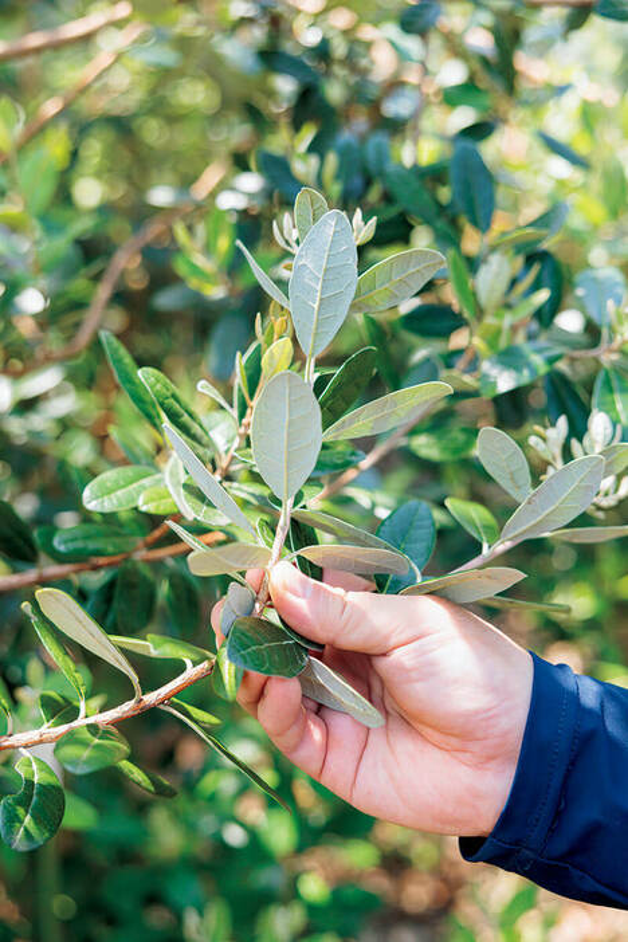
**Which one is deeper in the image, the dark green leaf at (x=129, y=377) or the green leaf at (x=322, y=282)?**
The dark green leaf

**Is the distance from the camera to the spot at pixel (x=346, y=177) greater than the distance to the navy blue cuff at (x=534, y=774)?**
Yep

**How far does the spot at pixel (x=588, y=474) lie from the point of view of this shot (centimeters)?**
Around 48.8 centimeters

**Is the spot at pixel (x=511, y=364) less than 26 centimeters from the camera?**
Nope

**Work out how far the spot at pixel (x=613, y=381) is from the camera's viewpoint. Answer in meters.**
Around 0.603 meters

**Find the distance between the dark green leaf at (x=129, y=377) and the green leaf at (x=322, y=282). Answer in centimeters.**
Around 14.4 centimeters

